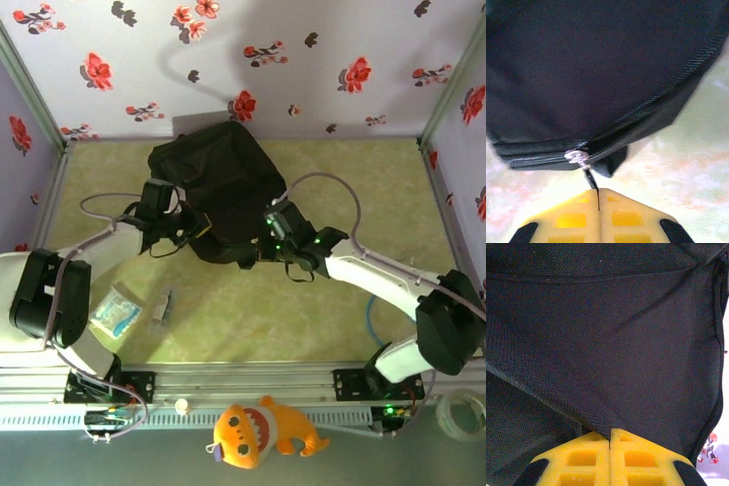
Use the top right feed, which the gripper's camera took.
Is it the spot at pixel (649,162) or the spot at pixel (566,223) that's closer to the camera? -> spot at pixel (566,223)
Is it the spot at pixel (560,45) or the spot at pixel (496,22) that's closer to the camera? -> spot at pixel (560,45)
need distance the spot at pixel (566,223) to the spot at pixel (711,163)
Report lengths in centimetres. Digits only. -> 15.9
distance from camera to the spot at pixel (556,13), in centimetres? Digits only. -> 18.4
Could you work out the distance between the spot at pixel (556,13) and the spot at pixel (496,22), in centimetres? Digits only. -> 7.4
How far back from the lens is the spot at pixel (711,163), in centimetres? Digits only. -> 18.6
